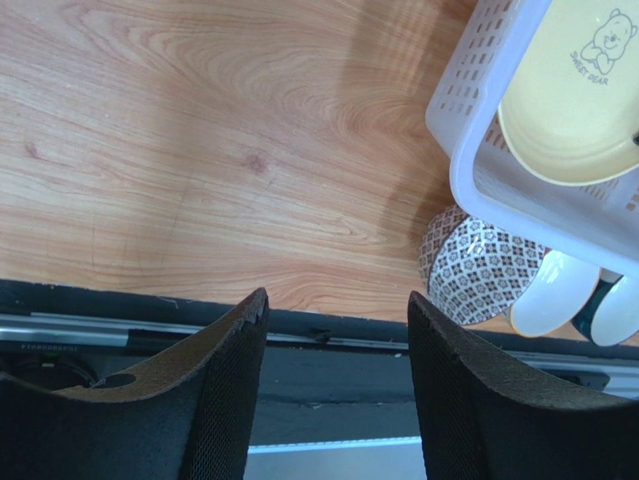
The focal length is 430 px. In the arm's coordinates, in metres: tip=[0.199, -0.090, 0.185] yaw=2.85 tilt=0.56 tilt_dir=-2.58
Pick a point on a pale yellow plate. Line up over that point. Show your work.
Pale yellow plate: at (628, 65)
Going straight down, the gripper lands at: (239, 163)
Offset right in the picture ≈ 0.303 m
Offset up in the picture ≈ 0.062 m
Picture right, in the arm's axes = (cos(yaw), sin(yaw)) = (cos(2.85), sin(2.85)) = (-0.958, 0.287)
Picture up, in the arm's axes = (-sin(yaw), cos(yaw)) = (-0.287, -0.958)
Move = offset right × picture right + offset up × picture up = 0.303 × (-0.958, 0.287) + 0.062 × (-0.287, -0.958) = (-0.308, 0.028) m
New position = tip + move = (0.199, -0.090) + (-0.308, 0.028) = (-0.109, -0.062) m
Distance to move = √((-0.308)² + 0.028²) = 0.309 m
Lined up already (within 0.02 m)? 0.309 ≥ 0.02, so no
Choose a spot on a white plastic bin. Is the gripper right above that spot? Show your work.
White plastic bin: at (630, 224)
Going straight down, the gripper lands at: (239, 163)
Offset right in the picture ≈ 0.387 m
Offset up in the picture ≈ -0.092 m
Picture right, in the arm's axes = (cos(yaw), sin(yaw)) = (cos(2.85), sin(2.85)) = (-0.958, 0.287)
Picture up, in the arm's axes = (-sin(yaw), cos(yaw)) = (-0.287, -0.958)
Move = offset right × picture right + offset up × picture up = 0.387 × (-0.958, 0.287) + (-0.092) × (-0.287, -0.958) = (-0.344, 0.199) m
New position = tip + move = (0.199, -0.090) + (-0.344, 0.199) = (-0.145, 0.109) m
Distance to move = √((-0.344)² + 0.199²) = 0.397 m
Lined up (within 0.02 m)? 0.397 ≥ 0.02, so no
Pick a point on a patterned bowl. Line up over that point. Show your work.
Patterned bowl: at (480, 262)
Going straight down, the gripper lands at: (239, 163)
Offset right in the picture ≈ 0.170 m
Offset up in the picture ≈ -0.080 m
Picture right, in the arm's axes = (cos(yaw), sin(yaw)) = (cos(2.85), sin(2.85)) = (-0.958, 0.287)
Picture up, in the arm's axes = (-sin(yaw), cos(yaw)) = (-0.287, -0.958)
Move = offset right × picture right + offset up × picture up = 0.170 × (-0.958, 0.287) + (-0.080) × (-0.287, -0.958) = (-0.140, 0.125) m
New position = tip + move = (0.199, -0.090) + (-0.140, 0.125) = (0.059, 0.035) m
Distance to move = √((-0.140)² + 0.125²) = 0.188 m
Lined up already (within 0.02 m)? 0.188 ≥ 0.02, so no
